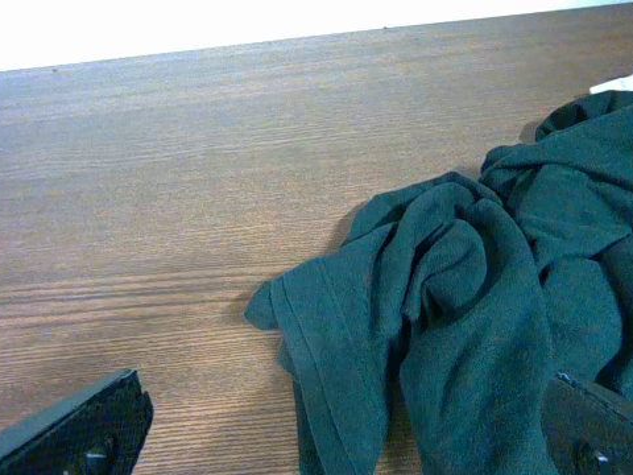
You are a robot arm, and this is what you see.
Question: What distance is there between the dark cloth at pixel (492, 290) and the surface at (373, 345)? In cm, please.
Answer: approximately 6.1 centimeters

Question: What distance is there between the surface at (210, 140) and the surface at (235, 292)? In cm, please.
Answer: approximately 18.7 centimeters

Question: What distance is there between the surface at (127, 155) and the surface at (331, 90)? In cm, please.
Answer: approximately 21.3 centimeters

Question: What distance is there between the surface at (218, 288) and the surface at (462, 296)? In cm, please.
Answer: approximately 16.4 centimeters

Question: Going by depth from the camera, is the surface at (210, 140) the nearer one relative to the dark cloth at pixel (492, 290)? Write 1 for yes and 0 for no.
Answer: 0

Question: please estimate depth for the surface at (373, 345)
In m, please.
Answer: approximately 0.204 meters

